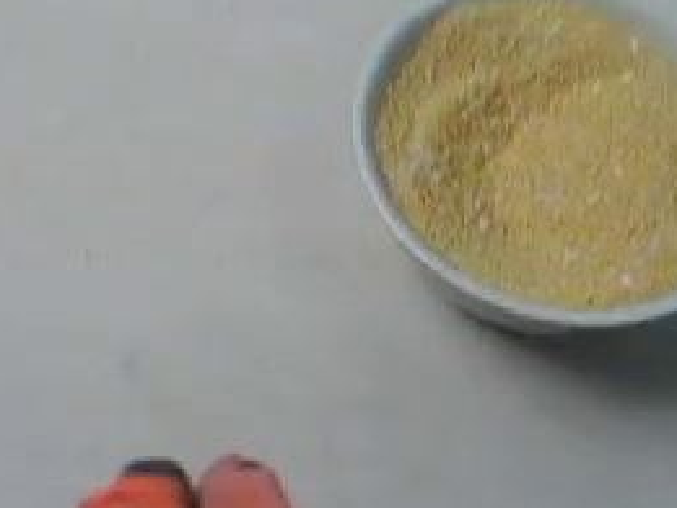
(1) Give me the range from the camera to the point at (x=509, y=237). I need it in cm.
Solution: around 40.3 centimeters
(2) Given 80 centimeters, is the point at (x=105, y=120) nearer the camera than that? True or false?
Solution: true
(3) Report the depth value at the point at (x=221, y=6). I need it in cm.
Solution: around 47.6 centimeters
(4) I want to know how far the point at (x=634, y=224) is from the point at (x=338, y=457). I need it in cm.
Solution: around 11.3 centimeters
